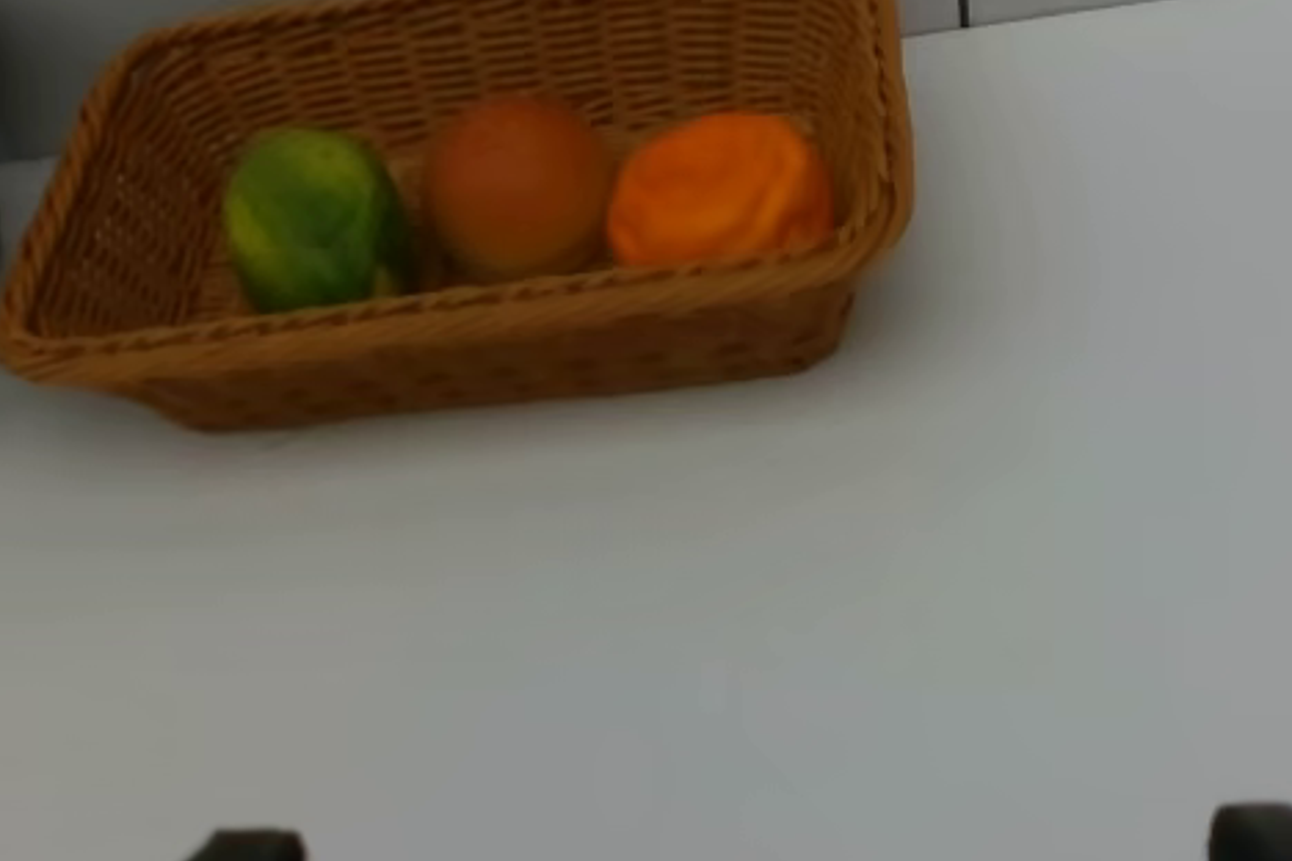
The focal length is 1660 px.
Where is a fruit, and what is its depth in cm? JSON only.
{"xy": [730, 186], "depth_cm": 51.5}
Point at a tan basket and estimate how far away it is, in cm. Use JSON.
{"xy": [766, 20], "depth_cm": 62.2}
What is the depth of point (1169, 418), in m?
0.508
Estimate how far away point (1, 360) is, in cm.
51.2
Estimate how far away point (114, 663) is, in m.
0.504
